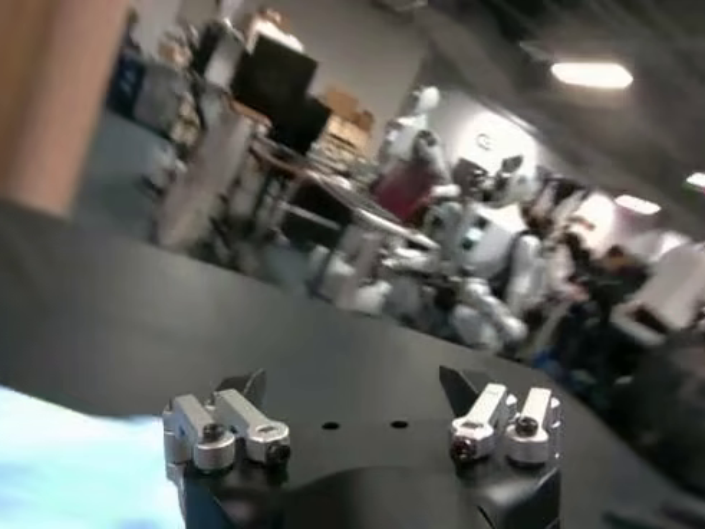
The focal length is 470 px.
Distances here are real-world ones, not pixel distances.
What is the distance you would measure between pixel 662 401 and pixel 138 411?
5.882ft

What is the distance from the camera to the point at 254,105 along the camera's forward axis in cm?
212.8

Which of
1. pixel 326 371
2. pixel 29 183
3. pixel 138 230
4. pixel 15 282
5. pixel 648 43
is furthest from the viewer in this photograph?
pixel 648 43

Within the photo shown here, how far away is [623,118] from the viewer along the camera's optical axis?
216.93 inches

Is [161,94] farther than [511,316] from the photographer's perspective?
Yes

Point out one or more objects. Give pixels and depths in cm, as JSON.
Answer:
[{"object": "shirt", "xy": [6, 460], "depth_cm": 23.4}]

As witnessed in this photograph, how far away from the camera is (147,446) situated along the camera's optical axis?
285mm

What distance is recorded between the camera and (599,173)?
19.004 feet

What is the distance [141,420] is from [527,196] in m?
1.92

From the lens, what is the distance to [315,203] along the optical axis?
163.40 inches

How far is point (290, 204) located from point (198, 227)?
1688 mm

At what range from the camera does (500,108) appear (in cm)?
605.5

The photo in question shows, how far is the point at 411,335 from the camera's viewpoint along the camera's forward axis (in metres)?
0.72

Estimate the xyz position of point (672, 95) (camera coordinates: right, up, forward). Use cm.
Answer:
(323.1, 170.1, 483.6)

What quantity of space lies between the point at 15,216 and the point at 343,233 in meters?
2.18

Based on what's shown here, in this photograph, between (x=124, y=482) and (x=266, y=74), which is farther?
(x=266, y=74)

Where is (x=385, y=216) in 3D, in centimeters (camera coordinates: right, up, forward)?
(12.5, 18.5, 183.2)

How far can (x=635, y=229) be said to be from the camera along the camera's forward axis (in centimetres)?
554.4
